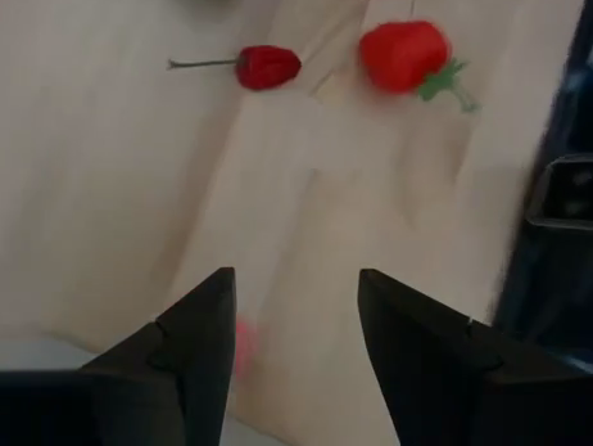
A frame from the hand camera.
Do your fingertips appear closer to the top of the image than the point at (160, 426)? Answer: yes
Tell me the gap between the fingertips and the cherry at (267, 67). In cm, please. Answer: roughly 12.7 centimeters
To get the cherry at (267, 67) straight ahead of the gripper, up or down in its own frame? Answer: up
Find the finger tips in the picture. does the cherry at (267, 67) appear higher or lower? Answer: higher
